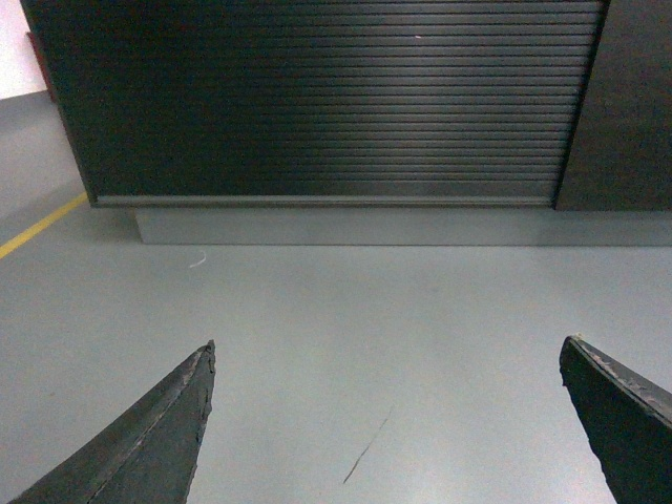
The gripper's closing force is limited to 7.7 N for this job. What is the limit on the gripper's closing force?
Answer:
The closing force is limited to 7.7 N.
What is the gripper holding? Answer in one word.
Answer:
Nothing
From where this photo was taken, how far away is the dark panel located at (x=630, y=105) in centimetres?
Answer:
101.5 cm.
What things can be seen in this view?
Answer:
A pale grey floor with a yellow line, a dark slatted shutter with dark panels beside it, and two dark gripper fingers are in view.
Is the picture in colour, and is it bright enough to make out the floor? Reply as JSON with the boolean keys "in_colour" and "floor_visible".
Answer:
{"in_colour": true, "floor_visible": true}
